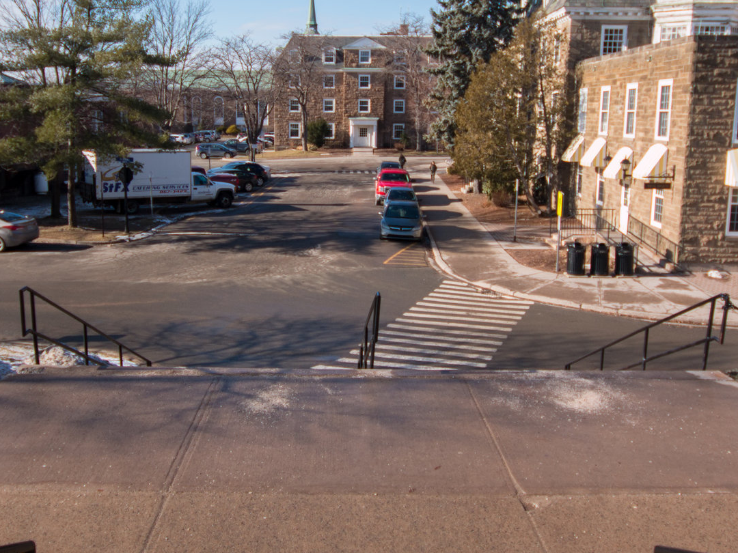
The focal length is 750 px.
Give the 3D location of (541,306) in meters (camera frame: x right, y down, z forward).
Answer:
(4.41, 0.71, 19.61)

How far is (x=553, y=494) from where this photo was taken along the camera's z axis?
6.43 m

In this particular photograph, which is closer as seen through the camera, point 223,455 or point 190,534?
point 190,534

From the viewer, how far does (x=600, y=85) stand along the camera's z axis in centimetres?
3035

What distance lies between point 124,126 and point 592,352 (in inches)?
849

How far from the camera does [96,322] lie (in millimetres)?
17398

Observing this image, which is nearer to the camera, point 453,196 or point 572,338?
point 572,338

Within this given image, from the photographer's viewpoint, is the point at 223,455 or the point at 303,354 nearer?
the point at 223,455

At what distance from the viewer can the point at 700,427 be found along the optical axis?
8015 mm

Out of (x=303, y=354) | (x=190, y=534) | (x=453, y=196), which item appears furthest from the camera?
(x=453, y=196)

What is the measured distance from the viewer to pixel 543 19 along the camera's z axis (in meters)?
39.8

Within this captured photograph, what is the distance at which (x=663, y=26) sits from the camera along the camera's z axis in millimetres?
35932

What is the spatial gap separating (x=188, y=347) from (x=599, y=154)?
20.2 meters

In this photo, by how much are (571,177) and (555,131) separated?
260cm

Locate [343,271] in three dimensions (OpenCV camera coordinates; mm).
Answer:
(-840, -240, 23524)

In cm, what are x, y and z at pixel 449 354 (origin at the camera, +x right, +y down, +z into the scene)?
(162, 153, 1551)

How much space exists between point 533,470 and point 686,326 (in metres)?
12.8

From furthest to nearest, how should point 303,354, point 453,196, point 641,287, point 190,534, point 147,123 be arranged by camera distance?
point 453,196, point 147,123, point 641,287, point 303,354, point 190,534

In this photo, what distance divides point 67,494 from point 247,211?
100 feet

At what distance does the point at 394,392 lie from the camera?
8.73 meters

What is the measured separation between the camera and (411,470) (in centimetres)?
677

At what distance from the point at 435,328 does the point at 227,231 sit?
15447mm

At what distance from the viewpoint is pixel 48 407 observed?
7836 mm
